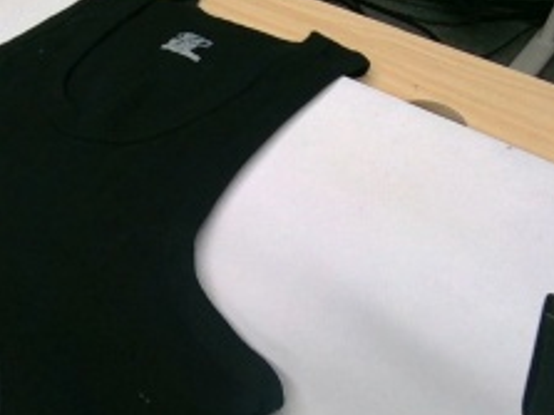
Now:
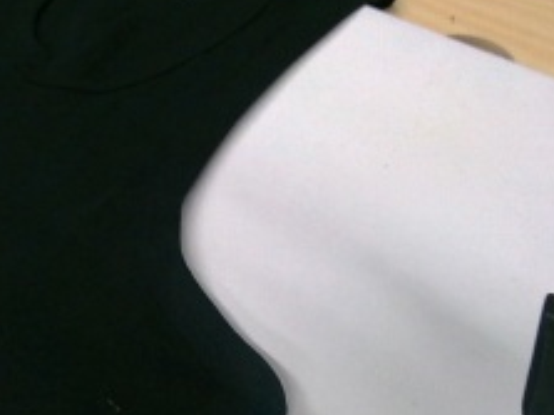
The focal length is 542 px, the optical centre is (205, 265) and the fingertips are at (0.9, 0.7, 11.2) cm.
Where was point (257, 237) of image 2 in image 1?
[257, 265]
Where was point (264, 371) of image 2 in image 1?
[265, 369]
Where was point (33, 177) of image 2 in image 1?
[68, 214]
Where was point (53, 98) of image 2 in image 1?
[83, 148]
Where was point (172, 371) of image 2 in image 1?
[191, 370]
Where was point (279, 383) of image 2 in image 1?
[278, 380]
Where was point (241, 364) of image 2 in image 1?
[245, 363]
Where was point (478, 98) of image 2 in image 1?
[434, 154]
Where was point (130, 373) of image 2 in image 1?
[156, 372]
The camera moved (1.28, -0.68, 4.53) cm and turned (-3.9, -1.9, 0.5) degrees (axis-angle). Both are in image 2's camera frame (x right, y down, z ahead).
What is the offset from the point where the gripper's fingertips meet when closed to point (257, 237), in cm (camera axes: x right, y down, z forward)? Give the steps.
In image 1: (257, 265)
Lens distortion: small
Corrected for the turn = (257, 265) rotated by (3.9, 1.9, -0.5) degrees = (275, 227)
Parallax in x = 275 − 257 = 18 px
Pixels from centre = 275 − 205 = 70 px
Depth = (focal length × move right − pixels from centre × move ahead) ÷ parallax = (542 × 1.28 − 70 × 4.53) ÷ 18 = (693.76 − 317.1) ÷ 18 = 376.66 ÷ 18 = 20.9 cm
Right of the camera = (x − centre x) × depth ÷ focal length = (257 − 205) × 20.9 ÷ 542 = 2.0 cm
Down from the camera = (y − centre y) × depth ÷ focal length = (237 − 265) × 20.9 ÷ 542 = -1.1 cm
Offset = (right, down, depth) − fingertips = (2.0, -1.1, 20.9) − (0.9, 0.7, 11.2) = (1.1, -1.8, 9.7) cm
Between the fingers? no
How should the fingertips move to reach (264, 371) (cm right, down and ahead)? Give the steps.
In image 1: (265, 369)
Lens distortion: small
Corrected for the turn = (265, 369) rotated by (3.9, 1.9, -0.5) degrees = (283, 331)
Parallax in y = 331 − 371 = -40 px
Pixels from centre = 331 − 265 = 66 px
Depth = (focal length × move down − pixels from centre × move ahead) ÷ parallax = (542 × (-0.68) − 66 × 4.53) ÷ (-40) = (-368.56 − 298.98) ÷ (-40) = -667.54 ÷ (-40) = 16.7 cm
Right of the camera = (x − centre x) × depth ÷ focal length = (264 − 205) × 16.7 ÷ 542 = 1.8 cm
Down from the camera = (y − centre y) × depth ÷ focal length = (371 − 265) × 16.7 ÷ 542 = 3.3 cm
Offset = (right, down, depth) − fingertips = (1.8, 3.3, 16.7) − (0.9, 0.7, 11.2) = (0.9, 2.6, 5.5) cm
Between the fingers? no
